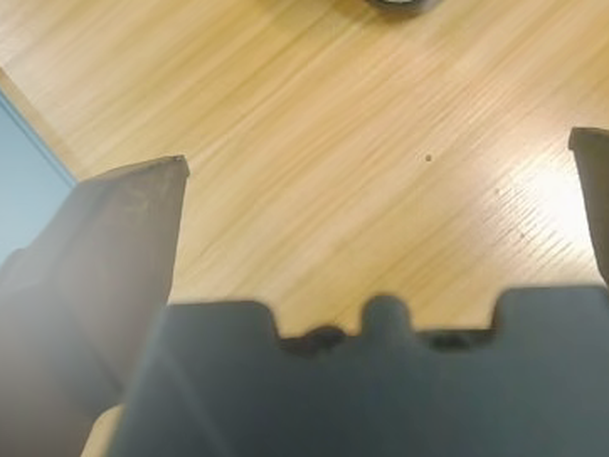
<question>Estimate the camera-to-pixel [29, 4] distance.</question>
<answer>318 mm</answer>
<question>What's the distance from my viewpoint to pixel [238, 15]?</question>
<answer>303 mm</answer>
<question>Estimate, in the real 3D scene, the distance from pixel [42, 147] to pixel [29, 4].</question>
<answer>93 mm</answer>
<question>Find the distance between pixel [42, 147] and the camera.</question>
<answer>303 mm</answer>
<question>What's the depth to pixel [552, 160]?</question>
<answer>273 mm</answer>
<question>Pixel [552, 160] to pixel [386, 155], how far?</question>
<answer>98 mm</answer>
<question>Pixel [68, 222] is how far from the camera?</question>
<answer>89 mm</answer>
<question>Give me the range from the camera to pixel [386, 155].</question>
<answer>285 mm</answer>
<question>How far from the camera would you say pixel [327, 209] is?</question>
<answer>287 mm</answer>
